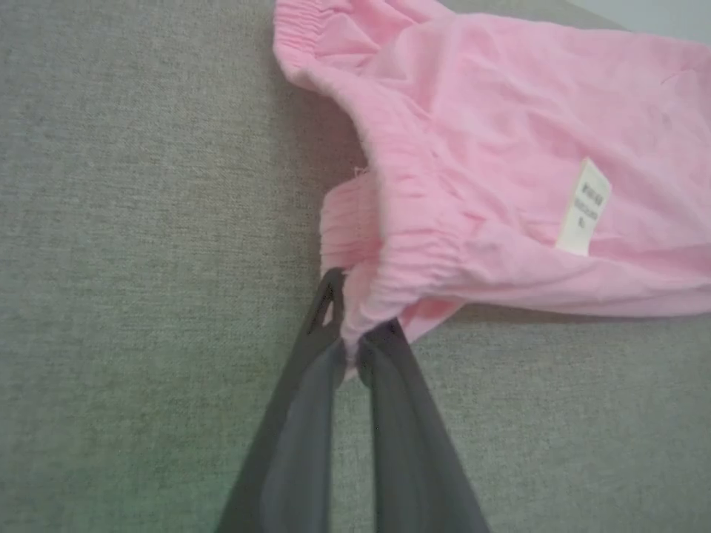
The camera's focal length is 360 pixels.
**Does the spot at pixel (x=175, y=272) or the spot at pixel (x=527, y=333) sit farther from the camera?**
the spot at pixel (x=527, y=333)

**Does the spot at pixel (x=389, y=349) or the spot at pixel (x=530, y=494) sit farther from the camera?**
the spot at pixel (x=530, y=494)

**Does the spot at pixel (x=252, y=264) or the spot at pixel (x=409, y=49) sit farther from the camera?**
the spot at pixel (x=409, y=49)

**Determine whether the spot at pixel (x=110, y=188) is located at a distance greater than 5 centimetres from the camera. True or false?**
true

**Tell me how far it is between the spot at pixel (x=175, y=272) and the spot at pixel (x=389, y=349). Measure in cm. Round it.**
about 8 centimetres

